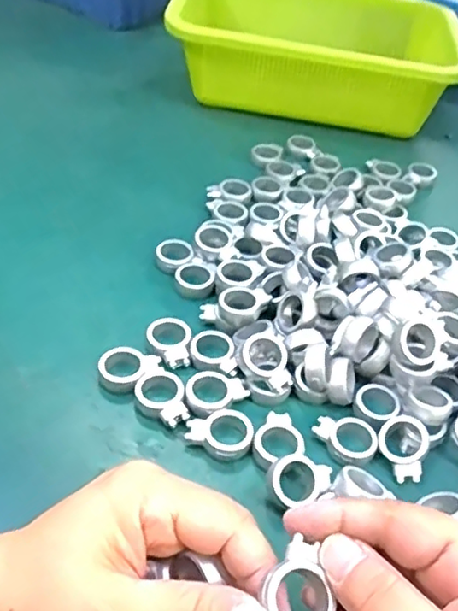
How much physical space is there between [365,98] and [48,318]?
346 mm

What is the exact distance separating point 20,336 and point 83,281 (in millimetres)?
63

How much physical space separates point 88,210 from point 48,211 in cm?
2.9

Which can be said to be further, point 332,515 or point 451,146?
point 451,146

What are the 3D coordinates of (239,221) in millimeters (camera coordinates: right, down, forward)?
(8, -60, 445)

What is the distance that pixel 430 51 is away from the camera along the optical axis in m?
0.611

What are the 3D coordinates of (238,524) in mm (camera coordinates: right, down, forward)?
(3, 78, 210)

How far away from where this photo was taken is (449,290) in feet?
1.233

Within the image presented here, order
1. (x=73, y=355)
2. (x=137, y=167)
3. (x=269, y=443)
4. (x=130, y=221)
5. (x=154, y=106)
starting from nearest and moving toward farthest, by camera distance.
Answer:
1. (x=269, y=443)
2. (x=73, y=355)
3. (x=130, y=221)
4. (x=137, y=167)
5. (x=154, y=106)

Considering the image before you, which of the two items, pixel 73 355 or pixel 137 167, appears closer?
pixel 73 355

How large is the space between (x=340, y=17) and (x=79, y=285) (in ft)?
1.469

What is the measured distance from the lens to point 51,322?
0.361 meters

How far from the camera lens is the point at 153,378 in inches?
12.94

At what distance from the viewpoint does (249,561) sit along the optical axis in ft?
0.676

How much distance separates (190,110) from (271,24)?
0.499ft

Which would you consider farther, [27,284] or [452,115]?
[452,115]

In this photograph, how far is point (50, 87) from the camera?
0.597 metres

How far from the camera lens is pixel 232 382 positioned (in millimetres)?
333

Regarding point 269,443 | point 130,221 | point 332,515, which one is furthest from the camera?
point 130,221

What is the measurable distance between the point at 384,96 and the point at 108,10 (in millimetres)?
336

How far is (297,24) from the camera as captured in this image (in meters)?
0.660

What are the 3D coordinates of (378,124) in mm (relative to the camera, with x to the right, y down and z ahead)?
(138, -166, 561)

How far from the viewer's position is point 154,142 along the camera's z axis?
549 millimetres
